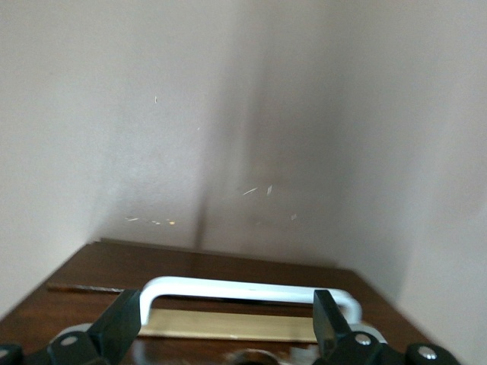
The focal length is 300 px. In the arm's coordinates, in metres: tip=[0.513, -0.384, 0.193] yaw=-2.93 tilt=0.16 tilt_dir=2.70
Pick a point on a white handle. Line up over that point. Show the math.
White handle: at (164, 285)
Spot straight below the gripper: (216, 206)
Offset right in the image: about -0.042 m
Offset up in the image: about -0.015 m
Image right, in the arm's axes = (cos(yaw), sin(yaw)) = (cos(-2.93), sin(-2.93)) = (-0.978, -0.210)
Image up, in the arm's axes = (-sin(yaw), cos(yaw)) = (0.210, -0.978)
Move = offset right * image right + offset up * image up = -0.042 * (-0.978, -0.210) + (-0.015) * (0.210, -0.978) = (0.038, 0.023) m
Target = tip + move = (0.513, -0.384) + (0.038, 0.023) = (0.551, -0.361) m
Length of the move = sqrt(0.038^2 + 0.023^2) = 0.044 m
Already lined up (within 0.02 m)? 0.044 >= 0.02, so no
